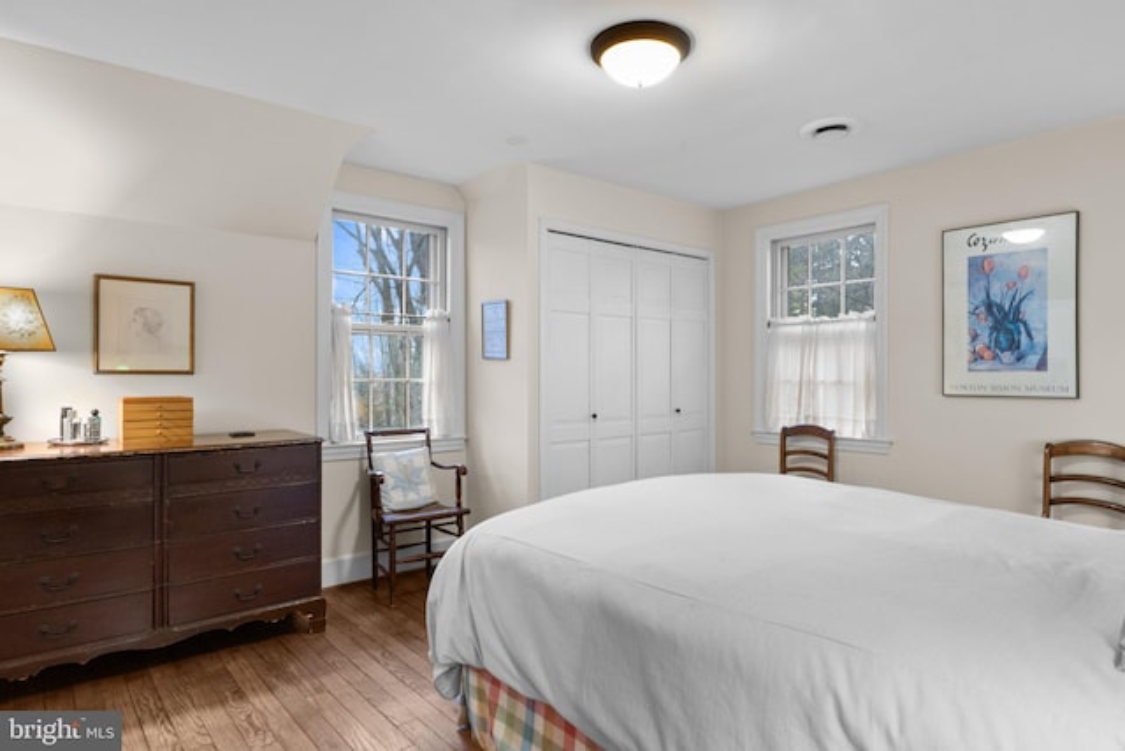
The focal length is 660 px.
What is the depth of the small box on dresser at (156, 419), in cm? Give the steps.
Edges: (119, 421), (194, 421)
True size: about 33.4 cm
Apparent size = 194 - 119 = 75 px
Distance from the camera = focal length * true size / apparent size = 660 * 33.4 / 75 = 293.9 cm
